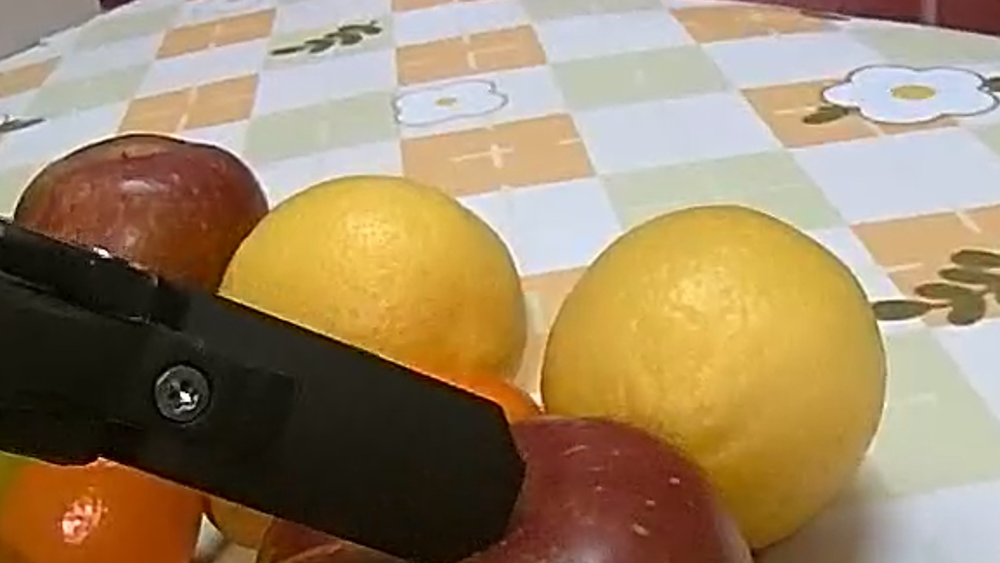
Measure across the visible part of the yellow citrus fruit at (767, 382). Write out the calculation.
Real size ≈ 5.4 cm
Edge pixels: (589, 266), (868, 448)
Apparent size = √((868 - 589)² + (448 - 266)²) = 333 px
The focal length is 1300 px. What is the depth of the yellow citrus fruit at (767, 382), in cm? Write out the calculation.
Distance = focal length · real size / apparent size = 1300 · 5.4 / 333 = 21.1 cm
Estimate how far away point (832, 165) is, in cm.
35.2
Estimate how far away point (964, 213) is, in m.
0.315
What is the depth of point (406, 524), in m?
0.120
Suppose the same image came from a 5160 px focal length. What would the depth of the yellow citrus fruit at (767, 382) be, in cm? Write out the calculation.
Distance = focal length · real size / apparent size = 5160 · 5.4 / 333 = 83.7 cm
